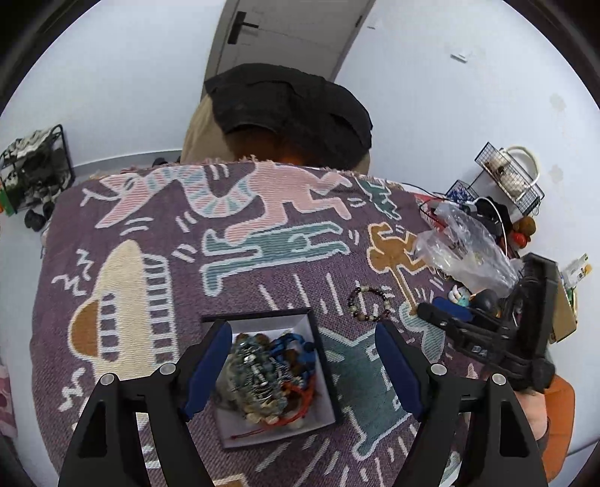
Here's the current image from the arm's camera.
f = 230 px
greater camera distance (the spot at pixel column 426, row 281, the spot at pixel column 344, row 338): The spot at pixel column 426, row 281.
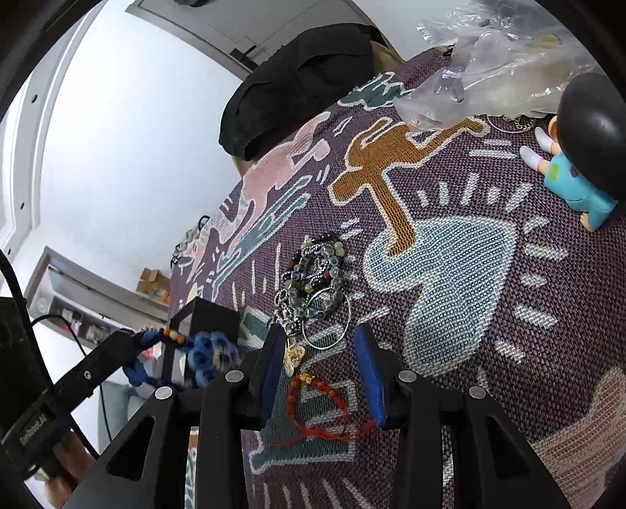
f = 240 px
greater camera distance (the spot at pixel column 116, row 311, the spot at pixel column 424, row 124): The spot at pixel column 116, row 311.
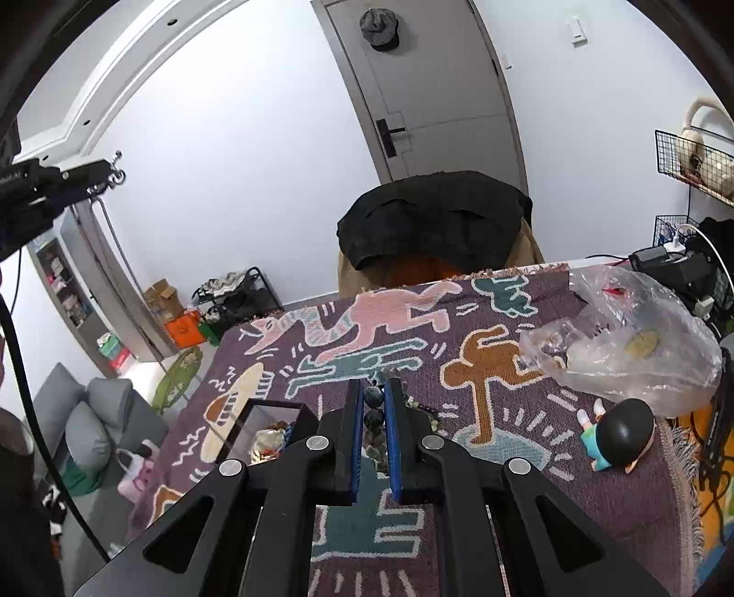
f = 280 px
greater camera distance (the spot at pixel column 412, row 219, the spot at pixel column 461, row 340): The spot at pixel column 412, row 219.
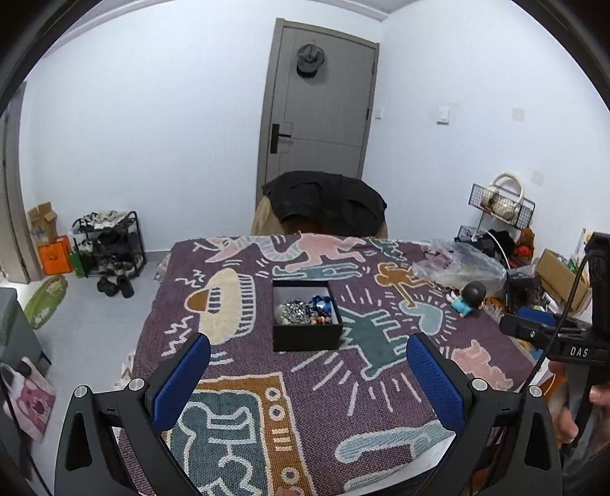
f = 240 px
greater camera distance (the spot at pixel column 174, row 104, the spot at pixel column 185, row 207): The spot at pixel column 185, row 207.
